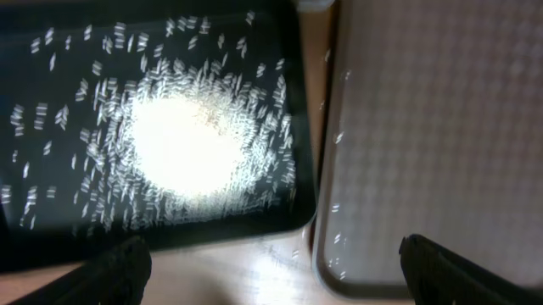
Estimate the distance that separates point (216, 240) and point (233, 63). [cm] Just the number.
14.3

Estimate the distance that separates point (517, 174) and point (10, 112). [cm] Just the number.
45.7

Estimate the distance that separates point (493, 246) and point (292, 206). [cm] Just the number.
21.4

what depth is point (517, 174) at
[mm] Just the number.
267

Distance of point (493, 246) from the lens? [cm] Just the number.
27.7

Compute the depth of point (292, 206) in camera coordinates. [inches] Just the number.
9.7

